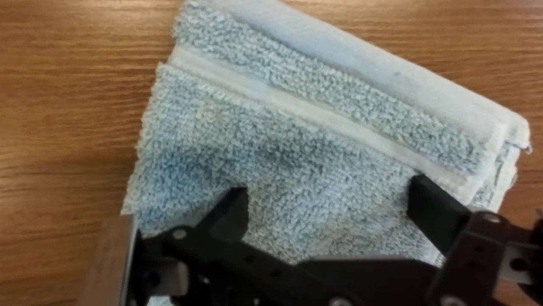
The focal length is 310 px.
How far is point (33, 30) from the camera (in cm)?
13.6
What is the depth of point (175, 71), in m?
0.134
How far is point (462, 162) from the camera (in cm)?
15.1
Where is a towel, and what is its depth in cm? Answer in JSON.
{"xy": [295, 115], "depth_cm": 14.1}
